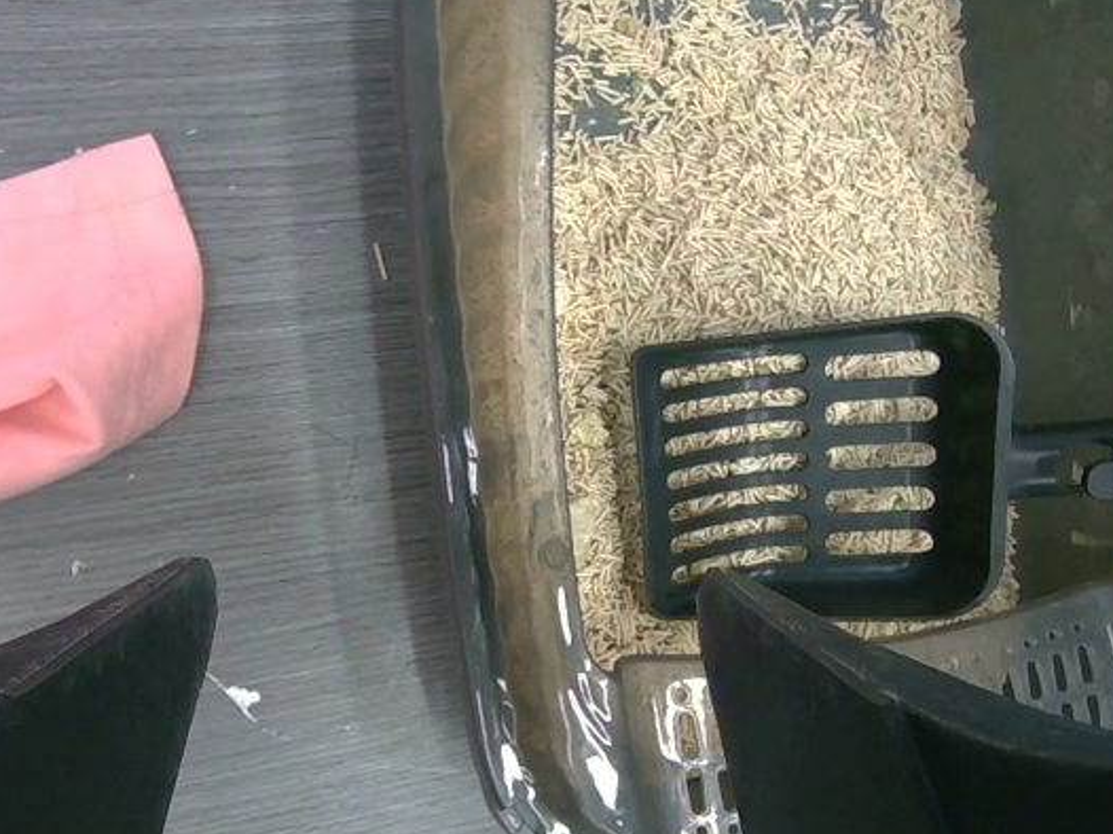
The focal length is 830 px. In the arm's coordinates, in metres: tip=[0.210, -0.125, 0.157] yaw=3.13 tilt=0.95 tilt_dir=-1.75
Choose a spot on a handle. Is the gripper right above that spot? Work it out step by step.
Handle: at (1054, 460)
Going straight down, the gripper lands at: (367, 553)
Error right in the picture ≈ 0.221 m
Error up in the picture ≈ 0.033 m
Picture right, in the arm's axes = (cos(yaw), sin(yaw)) = (cos(3.13), sin(3.13)) = (-1.000, 0.012)
Picture up, in the arm's axes = (-sin(yaw), cos(yaw)) = (-0.012, -1.000)
Move = error right × picture right + error up × picture up = 0.221 × (-1.000, 0.012) + 0.033 × (-0.012, -1.000) = (-0.221, -0.030) m
Target = tip + move = (0.210, -0.125) + (-0.221, -0.030) = (-0.011, -0.155) m
Distance to move = √((-0.221)² + (-0.030)²) = 0.223 m
Lined up (within 0.02 m)? 0.223 ≥ 0.02, so no
